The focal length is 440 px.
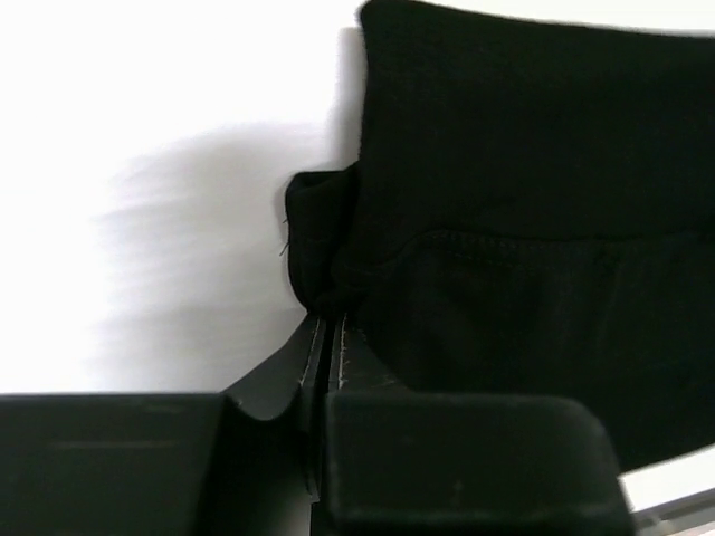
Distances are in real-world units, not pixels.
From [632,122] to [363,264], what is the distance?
4.16 inches

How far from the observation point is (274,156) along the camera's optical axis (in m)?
0.12

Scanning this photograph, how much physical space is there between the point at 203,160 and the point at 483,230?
0.10 metres

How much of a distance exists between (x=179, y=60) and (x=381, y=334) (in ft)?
0.34

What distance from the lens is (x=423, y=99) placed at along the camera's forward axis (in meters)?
0.13

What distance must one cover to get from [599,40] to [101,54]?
0.463 ft

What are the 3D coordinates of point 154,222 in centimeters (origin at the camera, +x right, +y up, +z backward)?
(-5.5, 1.4, -12.4)

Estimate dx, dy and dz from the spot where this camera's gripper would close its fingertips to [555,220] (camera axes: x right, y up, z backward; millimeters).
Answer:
(81, 36, -10)

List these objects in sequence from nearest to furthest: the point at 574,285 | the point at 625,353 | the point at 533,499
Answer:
the point at 533,499 < the point at 574,285 < the point at 625,353

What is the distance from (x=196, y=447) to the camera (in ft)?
0.10

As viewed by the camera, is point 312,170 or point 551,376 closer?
point 312,170

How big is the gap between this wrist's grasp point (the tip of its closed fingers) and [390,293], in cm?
2.2

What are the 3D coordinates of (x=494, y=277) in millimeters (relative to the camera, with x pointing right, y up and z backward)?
(54, -2, -162)

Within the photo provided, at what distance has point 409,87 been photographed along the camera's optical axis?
0.411 feet

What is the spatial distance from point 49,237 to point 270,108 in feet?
0.23

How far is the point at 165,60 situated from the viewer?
108mm

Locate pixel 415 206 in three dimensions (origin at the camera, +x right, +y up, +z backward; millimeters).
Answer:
(21, 21, -140)

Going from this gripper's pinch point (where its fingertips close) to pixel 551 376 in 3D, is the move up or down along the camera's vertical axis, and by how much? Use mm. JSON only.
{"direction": "down", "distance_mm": 29}

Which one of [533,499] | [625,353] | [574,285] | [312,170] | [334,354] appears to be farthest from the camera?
[625,353]

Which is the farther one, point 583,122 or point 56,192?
point 583,122

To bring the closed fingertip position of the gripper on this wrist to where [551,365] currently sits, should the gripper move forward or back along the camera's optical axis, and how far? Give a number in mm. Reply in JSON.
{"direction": "forward", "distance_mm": 38}

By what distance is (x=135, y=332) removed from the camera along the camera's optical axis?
13.6 cm

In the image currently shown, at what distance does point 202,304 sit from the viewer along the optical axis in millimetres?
137

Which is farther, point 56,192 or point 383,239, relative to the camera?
point 383,239

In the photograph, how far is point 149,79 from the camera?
109 mm

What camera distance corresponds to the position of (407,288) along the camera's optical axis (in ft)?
0.50
